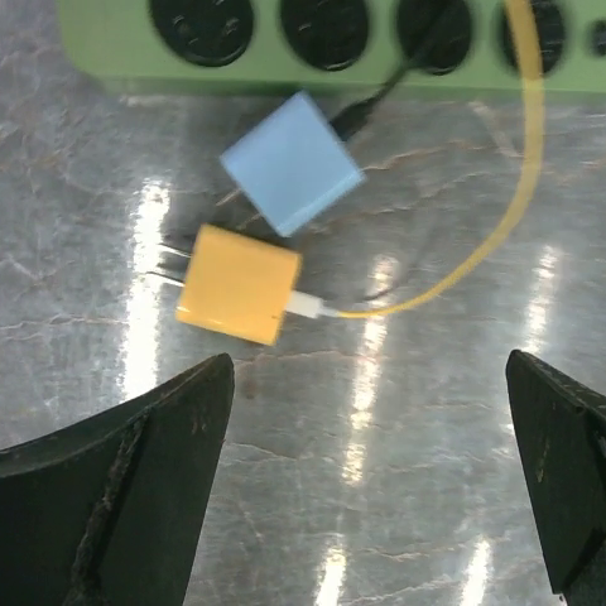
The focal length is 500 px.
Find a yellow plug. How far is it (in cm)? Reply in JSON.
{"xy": [237, 284], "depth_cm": 20.2}
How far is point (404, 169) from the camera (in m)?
0.239
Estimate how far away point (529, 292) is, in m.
0.272
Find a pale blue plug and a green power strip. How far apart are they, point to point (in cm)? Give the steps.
Pale blue plug: at (292, 163), depth: about 19.4 cm
Green power strip: at (342, 44), depth: about 19.1 cm
Difference in the image plane: about 4.9 cm
Depth difference = 19.4 - 19.1 = 0.3 cm
Total distance = sqrt(difference in the image plane^2 + depth difference^2) = sqrt(4.9^2 + 0.3^2) = 4.9 cm
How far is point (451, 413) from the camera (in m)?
0.275
